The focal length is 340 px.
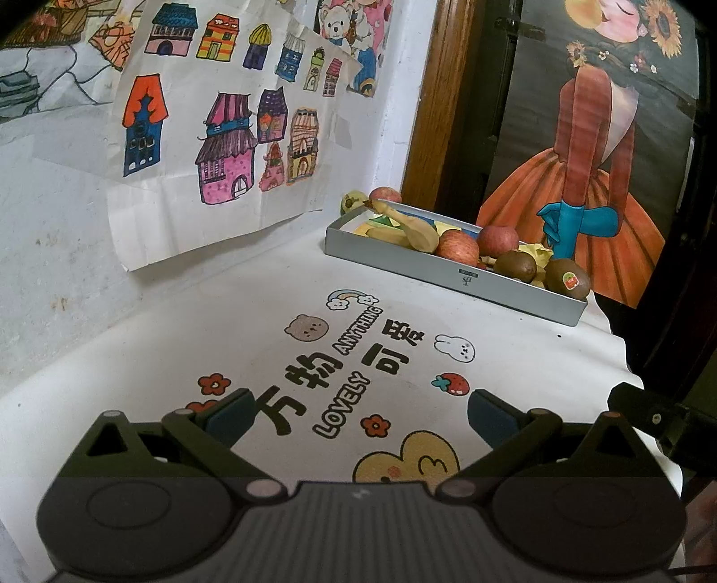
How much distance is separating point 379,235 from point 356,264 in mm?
103

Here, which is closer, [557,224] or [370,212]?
[370,212]

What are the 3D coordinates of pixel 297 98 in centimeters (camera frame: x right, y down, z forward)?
(-7.8, -26.2, 34.3)

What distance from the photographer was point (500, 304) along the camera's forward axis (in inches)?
15.42

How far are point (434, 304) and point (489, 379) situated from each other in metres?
0.123

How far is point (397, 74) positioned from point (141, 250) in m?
0.629

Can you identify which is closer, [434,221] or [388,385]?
[388,385]

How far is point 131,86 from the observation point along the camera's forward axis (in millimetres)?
154

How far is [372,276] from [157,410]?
0.280m

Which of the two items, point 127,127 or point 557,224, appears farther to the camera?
point 557,224

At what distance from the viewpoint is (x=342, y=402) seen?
0.214 meters

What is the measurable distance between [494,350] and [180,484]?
296 mm

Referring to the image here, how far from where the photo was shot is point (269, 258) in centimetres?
38.2

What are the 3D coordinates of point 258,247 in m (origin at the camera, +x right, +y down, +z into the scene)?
(-0.125, -0.077, 0.384)

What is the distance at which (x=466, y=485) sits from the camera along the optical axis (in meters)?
0.059

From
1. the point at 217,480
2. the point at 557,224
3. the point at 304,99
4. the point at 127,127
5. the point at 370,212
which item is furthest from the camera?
the point at 557,224

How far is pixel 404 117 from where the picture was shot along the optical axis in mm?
616

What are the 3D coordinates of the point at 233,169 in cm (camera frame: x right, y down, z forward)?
(-12.8, -14.3, 29.5)

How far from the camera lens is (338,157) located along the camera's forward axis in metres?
0.508

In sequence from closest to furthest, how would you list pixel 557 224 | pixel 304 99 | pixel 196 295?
pixel 196 295, pixel 304 99, pixel 557 224

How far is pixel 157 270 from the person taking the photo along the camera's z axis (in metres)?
0.254

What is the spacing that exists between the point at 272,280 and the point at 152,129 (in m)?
0.196

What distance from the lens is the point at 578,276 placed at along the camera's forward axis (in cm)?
35.0
